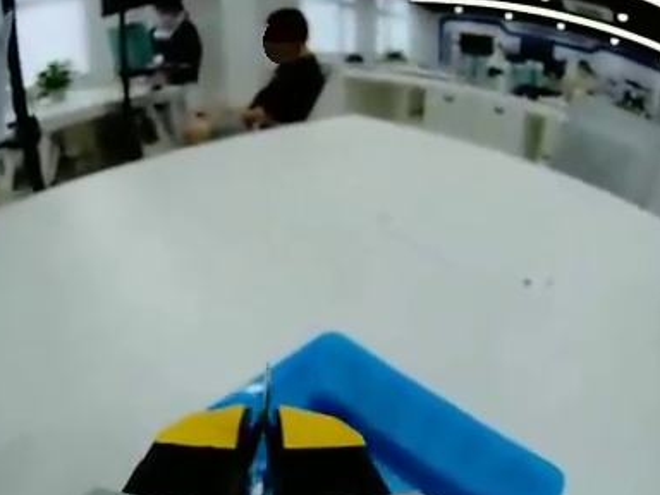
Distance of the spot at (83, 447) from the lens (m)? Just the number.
0.169
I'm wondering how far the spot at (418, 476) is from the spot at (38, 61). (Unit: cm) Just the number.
394.3
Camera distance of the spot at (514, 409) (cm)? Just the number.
23.2
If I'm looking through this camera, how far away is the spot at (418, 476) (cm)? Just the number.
18.4
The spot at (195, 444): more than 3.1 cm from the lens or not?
yes
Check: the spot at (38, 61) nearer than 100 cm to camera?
no
